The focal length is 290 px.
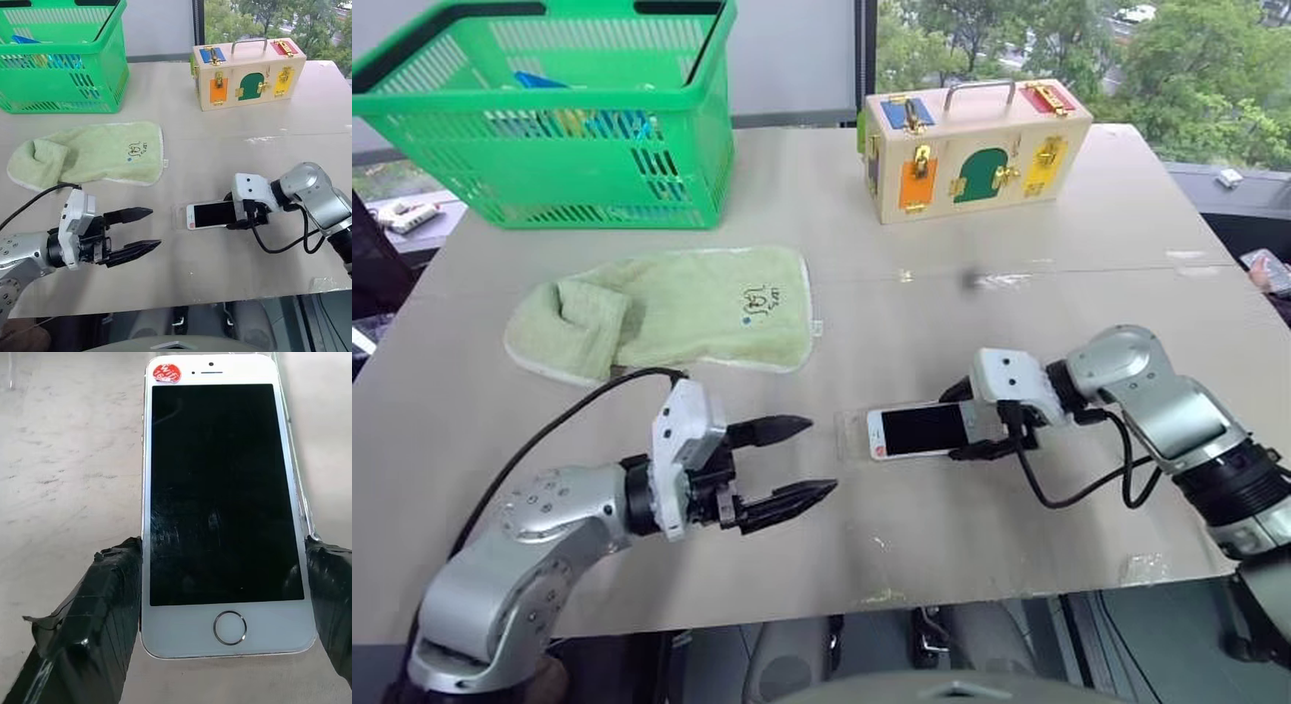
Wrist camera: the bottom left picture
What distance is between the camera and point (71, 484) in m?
0.122

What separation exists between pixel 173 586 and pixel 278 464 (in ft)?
0.196

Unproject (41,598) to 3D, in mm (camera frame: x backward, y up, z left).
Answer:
(-109, -26, 48)

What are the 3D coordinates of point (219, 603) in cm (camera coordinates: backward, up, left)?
(-9.5, -2.5, -1.4)

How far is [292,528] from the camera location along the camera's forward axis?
10.0cm

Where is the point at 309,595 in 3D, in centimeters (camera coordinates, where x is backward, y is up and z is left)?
(-9.3, -2.2, -4.4)

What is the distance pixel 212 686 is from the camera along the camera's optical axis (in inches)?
3.84

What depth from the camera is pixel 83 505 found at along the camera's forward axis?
11.9 centimetres

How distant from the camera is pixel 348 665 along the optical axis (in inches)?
2.62

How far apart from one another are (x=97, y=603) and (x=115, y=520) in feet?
0.186

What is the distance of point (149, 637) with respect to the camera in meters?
0.093

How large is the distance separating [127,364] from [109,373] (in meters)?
0.010

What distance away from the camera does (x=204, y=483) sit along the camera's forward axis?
108mm

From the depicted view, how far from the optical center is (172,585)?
0.098 meters

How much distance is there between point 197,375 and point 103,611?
104 mm

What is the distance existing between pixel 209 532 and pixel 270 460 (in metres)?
0.037

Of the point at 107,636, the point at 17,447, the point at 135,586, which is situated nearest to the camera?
the point at 107,636

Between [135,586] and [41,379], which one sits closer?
[135,586]

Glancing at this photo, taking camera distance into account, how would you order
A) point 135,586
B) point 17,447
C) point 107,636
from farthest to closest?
point 17,447 > point 135,586 > point 107,636

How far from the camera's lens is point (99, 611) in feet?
0.206

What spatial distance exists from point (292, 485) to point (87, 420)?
0.092 m

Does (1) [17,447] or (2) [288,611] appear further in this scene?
(1) [17,447]

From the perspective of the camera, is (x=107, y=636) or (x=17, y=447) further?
(x=17, y=447)
